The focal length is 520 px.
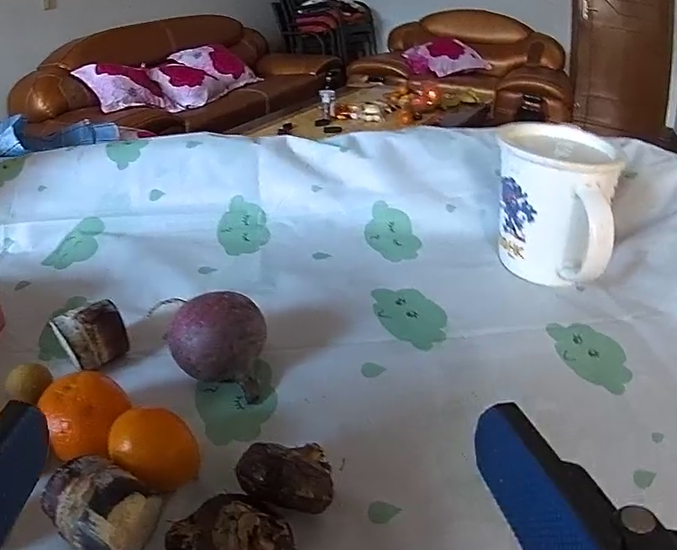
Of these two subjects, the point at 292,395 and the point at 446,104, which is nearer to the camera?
the point at 292,395

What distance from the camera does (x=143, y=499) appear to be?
167 millimetres

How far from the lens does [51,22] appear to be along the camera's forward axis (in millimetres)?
2375

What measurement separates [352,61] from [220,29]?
1.032 m

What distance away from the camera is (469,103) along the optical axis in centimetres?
229.6

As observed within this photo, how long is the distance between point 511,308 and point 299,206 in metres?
0.197

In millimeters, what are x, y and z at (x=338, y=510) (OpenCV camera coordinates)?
(2, 99, 201)

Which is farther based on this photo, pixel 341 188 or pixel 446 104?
pixel 446 104

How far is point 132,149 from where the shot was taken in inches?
17.56

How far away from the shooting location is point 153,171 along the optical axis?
438 mm

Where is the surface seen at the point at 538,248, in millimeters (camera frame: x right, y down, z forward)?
(141, -18, 343)

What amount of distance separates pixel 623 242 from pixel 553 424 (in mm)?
208

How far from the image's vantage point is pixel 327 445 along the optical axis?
233 millimetres

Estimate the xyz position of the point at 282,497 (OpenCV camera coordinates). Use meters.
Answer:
(-0.019, 0.083, 0.179)

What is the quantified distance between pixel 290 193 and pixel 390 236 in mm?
93

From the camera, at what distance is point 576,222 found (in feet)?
1.048

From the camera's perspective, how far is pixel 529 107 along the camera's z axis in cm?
296.3

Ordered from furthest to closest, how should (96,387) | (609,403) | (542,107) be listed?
(542,107), (609,403), (96,387)

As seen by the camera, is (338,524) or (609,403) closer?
(338,524)

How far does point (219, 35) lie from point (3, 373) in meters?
3.521

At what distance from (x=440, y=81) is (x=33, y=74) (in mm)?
2401

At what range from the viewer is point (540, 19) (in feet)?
11.581

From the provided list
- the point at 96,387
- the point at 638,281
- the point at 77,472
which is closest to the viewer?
the point at 77,472
